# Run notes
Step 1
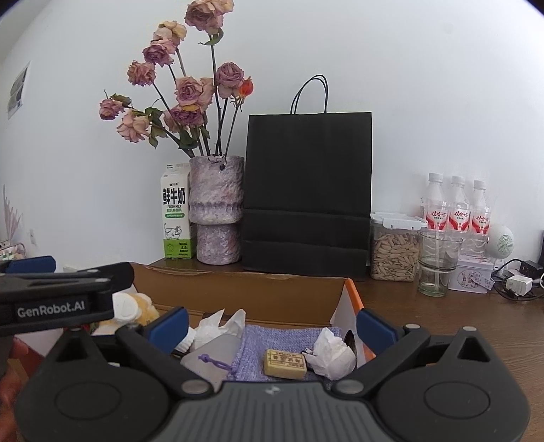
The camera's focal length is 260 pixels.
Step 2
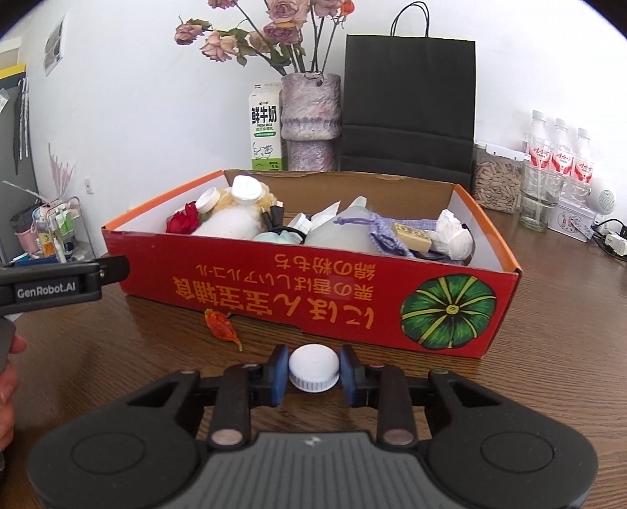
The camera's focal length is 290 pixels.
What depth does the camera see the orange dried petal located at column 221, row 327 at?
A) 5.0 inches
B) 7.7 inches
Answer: B
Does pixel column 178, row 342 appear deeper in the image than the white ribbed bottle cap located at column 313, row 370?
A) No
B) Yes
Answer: B
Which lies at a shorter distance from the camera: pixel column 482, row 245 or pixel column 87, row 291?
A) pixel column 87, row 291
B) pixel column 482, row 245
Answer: A
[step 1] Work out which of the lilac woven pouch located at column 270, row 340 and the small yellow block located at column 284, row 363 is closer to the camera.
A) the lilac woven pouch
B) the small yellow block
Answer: B
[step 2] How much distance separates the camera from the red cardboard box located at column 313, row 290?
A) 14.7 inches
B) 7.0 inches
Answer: B
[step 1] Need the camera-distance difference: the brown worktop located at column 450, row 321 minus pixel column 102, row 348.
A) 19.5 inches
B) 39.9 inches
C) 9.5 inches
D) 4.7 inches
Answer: C
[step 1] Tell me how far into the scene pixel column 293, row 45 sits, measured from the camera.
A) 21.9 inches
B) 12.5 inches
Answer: A
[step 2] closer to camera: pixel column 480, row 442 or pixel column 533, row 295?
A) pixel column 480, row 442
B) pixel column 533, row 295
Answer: A
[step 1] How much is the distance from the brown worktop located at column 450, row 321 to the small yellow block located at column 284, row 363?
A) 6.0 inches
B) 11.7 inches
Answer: B
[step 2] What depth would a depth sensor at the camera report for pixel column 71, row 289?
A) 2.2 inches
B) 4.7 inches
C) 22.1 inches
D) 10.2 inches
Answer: B
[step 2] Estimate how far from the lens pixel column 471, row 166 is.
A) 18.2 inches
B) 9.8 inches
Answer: A
